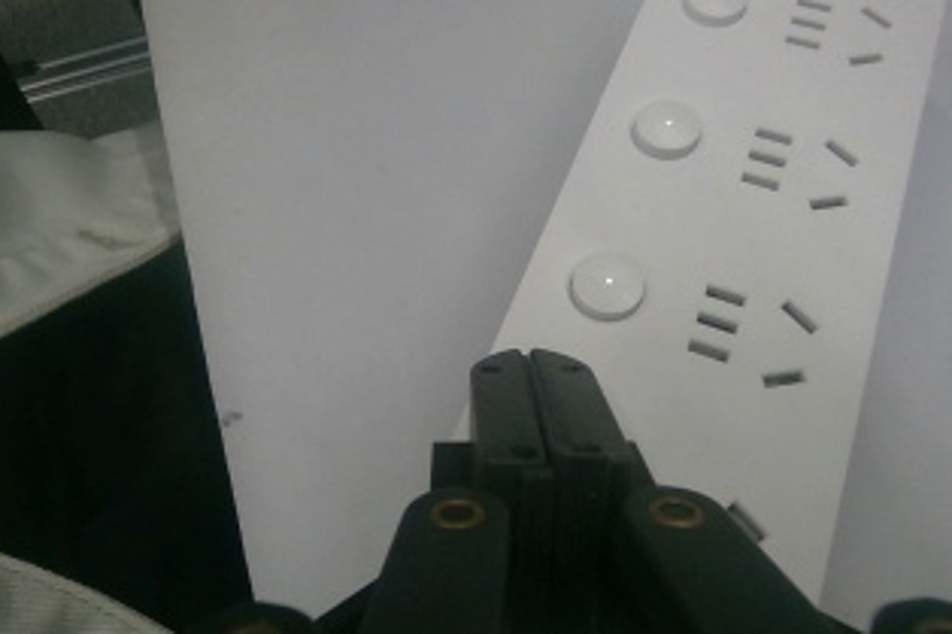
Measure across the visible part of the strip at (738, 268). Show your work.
True span: about 6.8 cm
Endpoints: (544, 227), (879, 299)
Span in pixels = sqrt((879 - 544)^2 + (299 - 227)^2) = 343 px
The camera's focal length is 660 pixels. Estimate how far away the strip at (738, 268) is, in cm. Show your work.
Depth = focal length * true span / span in pixels = 660 * 6.8 / 343 = 13.1 cm
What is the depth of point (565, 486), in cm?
7.5
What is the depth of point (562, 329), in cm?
13.1
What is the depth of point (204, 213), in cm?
18.7
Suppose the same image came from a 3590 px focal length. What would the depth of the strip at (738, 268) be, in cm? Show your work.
Depth = focal length * true span / span in pixels = 3590 * 6.8 / 343 = 71.2 cm
